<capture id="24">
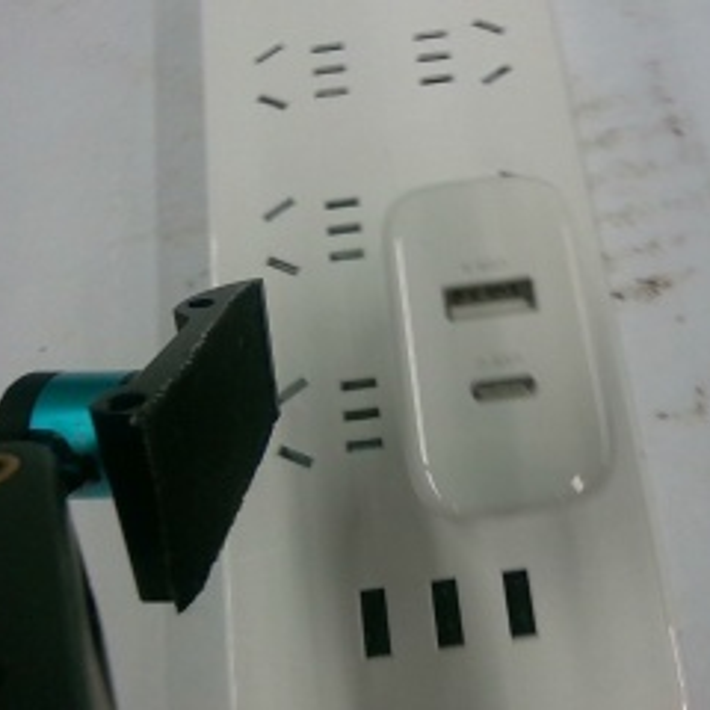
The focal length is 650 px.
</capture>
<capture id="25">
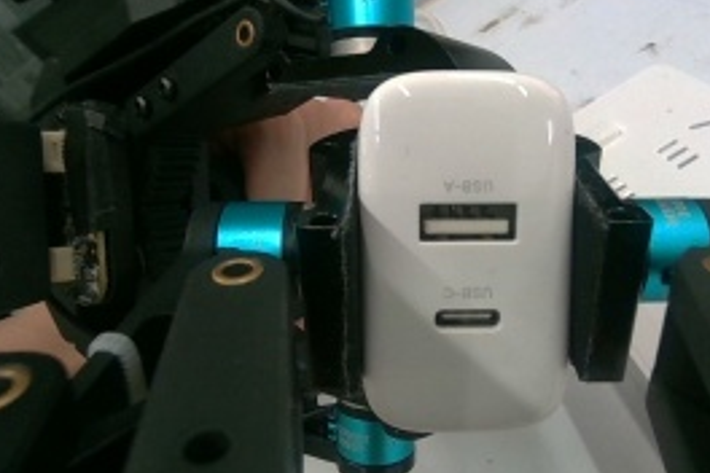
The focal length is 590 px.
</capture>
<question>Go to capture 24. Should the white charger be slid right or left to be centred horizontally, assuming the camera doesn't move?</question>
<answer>left</answer>
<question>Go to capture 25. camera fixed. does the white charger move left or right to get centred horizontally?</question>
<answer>left</answer>
